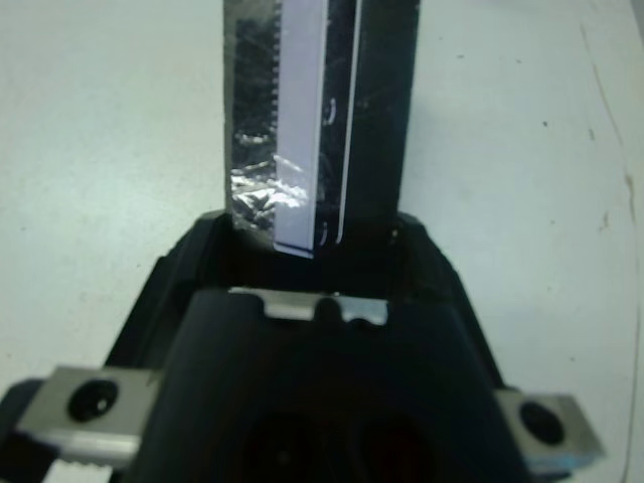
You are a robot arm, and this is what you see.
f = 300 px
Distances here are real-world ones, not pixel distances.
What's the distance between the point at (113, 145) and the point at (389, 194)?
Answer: 121 mm
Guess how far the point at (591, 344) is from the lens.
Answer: 164 mm
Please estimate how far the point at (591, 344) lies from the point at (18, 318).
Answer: 281 mm
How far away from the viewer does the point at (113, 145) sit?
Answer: 132 mm
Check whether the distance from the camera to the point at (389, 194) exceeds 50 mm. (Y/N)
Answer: Y
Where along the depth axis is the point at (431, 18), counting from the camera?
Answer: 176 mm
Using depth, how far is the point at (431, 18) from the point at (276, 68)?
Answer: 145 mm
